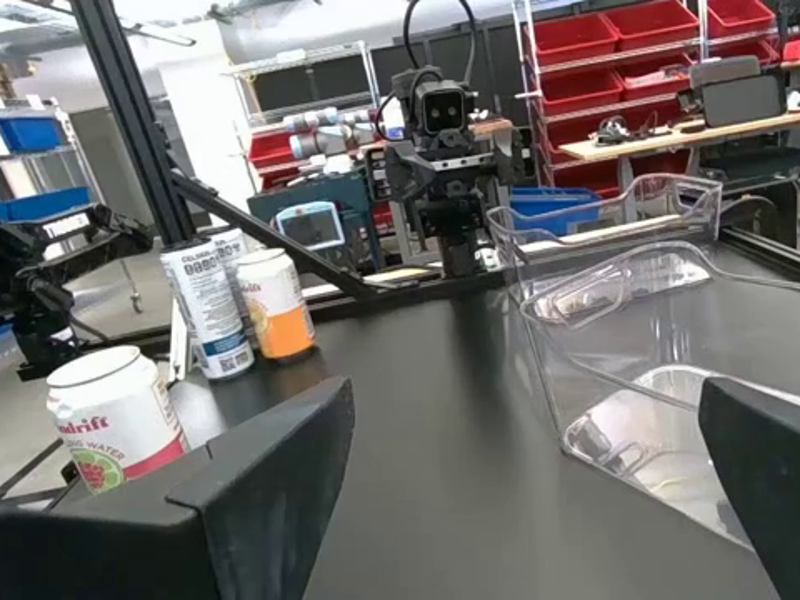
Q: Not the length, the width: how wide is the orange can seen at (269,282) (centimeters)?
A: 6.0 centimetres
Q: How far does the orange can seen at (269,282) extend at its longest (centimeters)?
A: 12.5 centimetres
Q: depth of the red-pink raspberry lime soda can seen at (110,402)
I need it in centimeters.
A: 33.5 centimetres
